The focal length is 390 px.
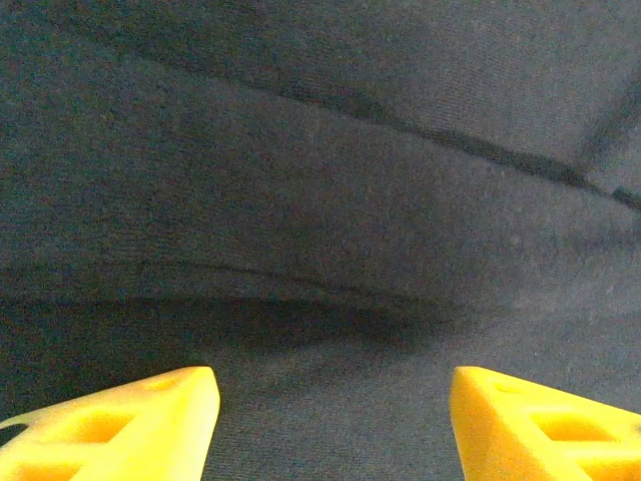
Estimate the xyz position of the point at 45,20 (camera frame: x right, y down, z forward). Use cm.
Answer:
(-4.9, -3.8, 6.7)

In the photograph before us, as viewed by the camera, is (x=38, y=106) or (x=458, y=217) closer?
(x=38, y=106)

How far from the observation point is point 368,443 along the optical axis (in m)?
0.113

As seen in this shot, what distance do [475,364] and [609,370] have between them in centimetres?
6.4

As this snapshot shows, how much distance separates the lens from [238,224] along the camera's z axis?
86 mm

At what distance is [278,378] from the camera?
0.099 meters

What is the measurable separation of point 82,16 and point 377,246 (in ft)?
0.248

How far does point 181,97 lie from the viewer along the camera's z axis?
78mm

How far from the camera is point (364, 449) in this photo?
0.113 m

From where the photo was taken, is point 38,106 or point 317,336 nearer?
point 38,106

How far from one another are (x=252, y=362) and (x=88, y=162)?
56 mm

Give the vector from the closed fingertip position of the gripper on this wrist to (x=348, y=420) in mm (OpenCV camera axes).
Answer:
(5, 15, 16)

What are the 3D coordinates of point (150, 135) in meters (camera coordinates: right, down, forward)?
(-0.035, -0.021, 0.078)

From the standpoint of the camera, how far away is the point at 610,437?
2.42 inches

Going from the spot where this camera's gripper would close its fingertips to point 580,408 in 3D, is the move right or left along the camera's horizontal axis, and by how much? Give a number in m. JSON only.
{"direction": "right", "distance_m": 0.044}

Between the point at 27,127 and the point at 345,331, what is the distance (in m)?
0.080

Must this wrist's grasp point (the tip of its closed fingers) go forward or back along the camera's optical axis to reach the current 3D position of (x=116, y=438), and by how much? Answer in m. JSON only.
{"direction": "back", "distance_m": 0.032}

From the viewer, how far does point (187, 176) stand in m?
0.081

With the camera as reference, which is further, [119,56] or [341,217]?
[341,217]

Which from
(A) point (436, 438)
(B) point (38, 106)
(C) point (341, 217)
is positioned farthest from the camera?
(A) point (436, 438)

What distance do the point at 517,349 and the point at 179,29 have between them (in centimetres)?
12.9

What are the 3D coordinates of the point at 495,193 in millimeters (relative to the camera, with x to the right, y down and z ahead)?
(47, -13, 109)

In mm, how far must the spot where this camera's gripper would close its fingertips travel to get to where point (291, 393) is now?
14

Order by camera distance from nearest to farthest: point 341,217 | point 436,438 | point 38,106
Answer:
point 38,106 < point 341,217 < point 436,438

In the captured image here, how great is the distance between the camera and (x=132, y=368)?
0.085 m

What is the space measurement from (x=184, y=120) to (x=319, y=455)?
0.092 metres

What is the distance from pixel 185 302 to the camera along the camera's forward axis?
8.6 centimetres
